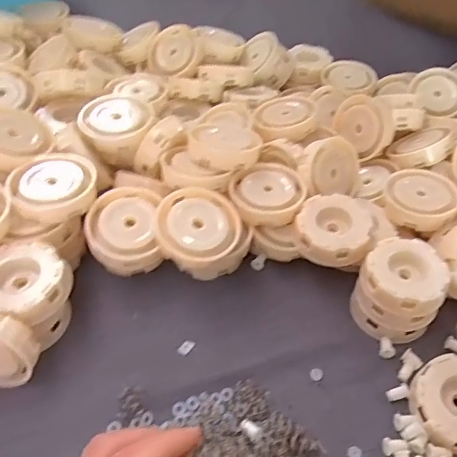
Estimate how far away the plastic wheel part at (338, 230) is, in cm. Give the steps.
Edge pixels: (294, 223), (373, 223)
Real size ≈ 6.8 cm
Size in the image = 373 - 294 = 79 px
Focal length ≈ 470 px
Distance from the camera = focal length * real size / size in the image = 470 * 6.8 / 79 = 40.5 cm
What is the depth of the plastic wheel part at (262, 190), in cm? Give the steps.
Edge pixels: (228, 193), (307, 193)
Real size ≈ 7.3 cm
Size in the image = 307 - 228 = 79 px
Distance from the camera = focal length * real size / size in the image = 470 * 7.3 / 79 = 43.4 cm
